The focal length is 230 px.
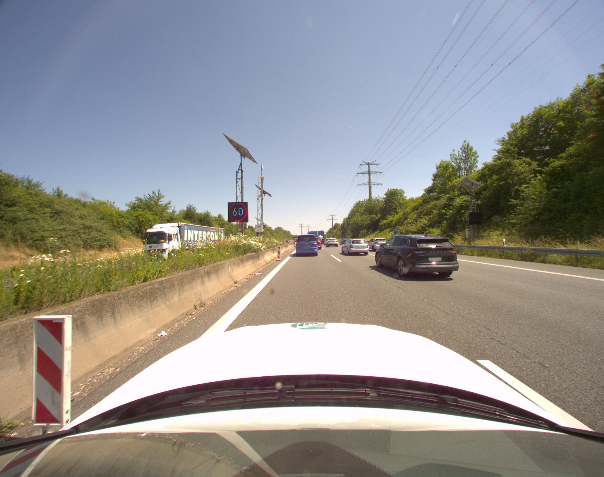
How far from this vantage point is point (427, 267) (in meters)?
7.62

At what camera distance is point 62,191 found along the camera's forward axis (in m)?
31.0

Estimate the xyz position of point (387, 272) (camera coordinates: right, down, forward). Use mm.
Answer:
(3467, 1497, 9633)

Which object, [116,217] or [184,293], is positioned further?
[116,217]

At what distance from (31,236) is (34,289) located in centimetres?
2955

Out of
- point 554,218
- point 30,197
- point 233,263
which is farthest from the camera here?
point 30,197

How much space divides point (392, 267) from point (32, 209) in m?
34.8

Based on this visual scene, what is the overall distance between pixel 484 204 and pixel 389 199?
1428 inches

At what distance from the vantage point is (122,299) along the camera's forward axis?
3210mm

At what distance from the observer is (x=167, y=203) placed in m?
46.7

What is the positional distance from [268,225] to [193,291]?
13.9m

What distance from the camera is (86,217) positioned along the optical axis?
28098mm

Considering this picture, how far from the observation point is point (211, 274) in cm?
620

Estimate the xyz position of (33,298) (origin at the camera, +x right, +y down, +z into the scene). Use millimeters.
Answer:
(-3259, 727, 2697)

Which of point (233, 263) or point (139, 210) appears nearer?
point (233, 263)

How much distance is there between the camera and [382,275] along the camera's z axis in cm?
874

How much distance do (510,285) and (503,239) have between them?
14.4 m

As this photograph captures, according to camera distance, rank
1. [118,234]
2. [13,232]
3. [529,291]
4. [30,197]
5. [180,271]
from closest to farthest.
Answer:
[180,271] < [529,291] < [13,232] < [30,197] < [118,234]

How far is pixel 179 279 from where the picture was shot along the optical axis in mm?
4683

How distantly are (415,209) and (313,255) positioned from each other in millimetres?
29955

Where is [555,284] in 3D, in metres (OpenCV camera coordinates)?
(7.46, 1.39, 6.76)

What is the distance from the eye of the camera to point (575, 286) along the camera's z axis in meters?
6.50

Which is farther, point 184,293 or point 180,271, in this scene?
point 180,271
